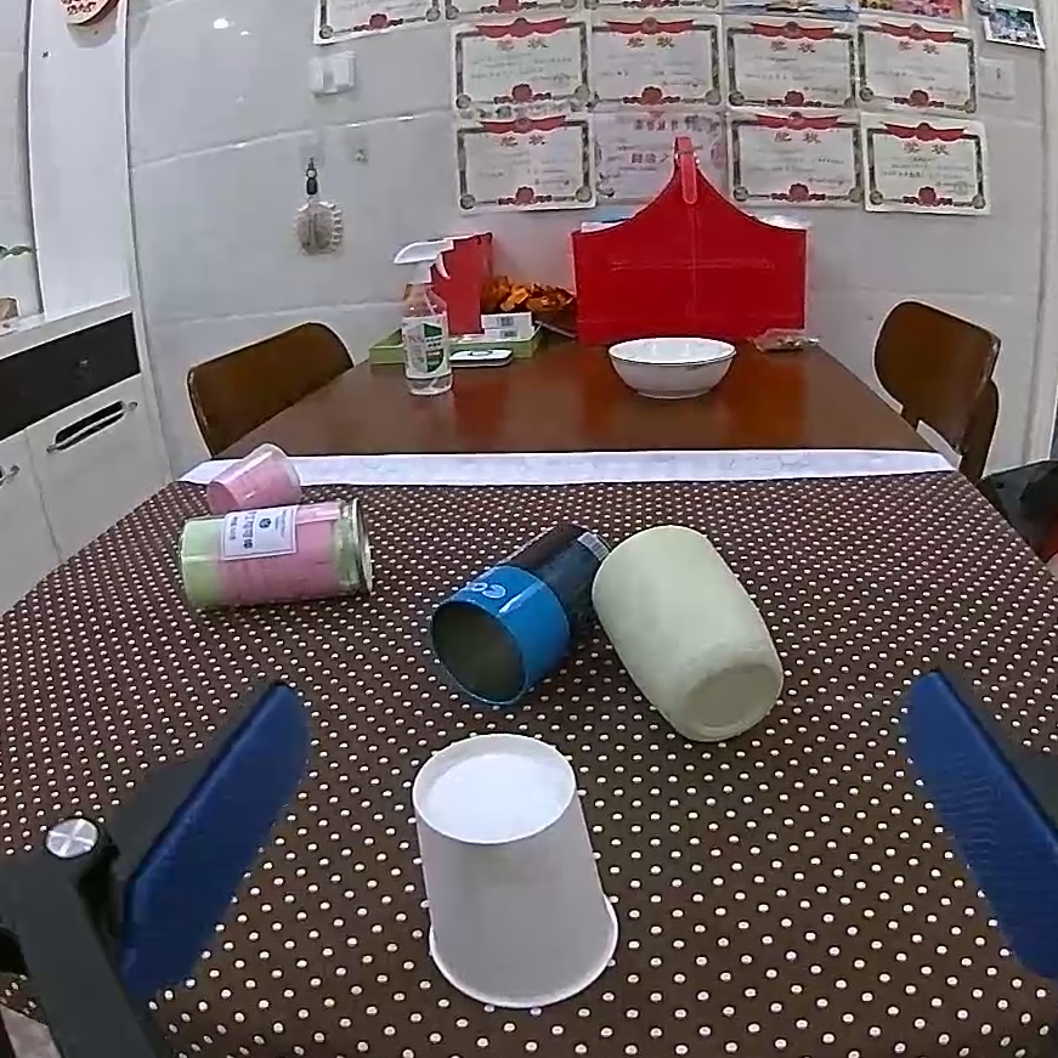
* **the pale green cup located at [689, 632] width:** 7.2 cm.
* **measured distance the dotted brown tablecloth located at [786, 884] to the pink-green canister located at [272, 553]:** 37.7 cm.
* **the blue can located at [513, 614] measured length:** 11.9 cm.
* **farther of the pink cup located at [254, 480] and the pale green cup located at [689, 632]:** The pink cup.
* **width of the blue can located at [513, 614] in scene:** 6.5 cm.
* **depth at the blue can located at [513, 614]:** 37.5 cm.
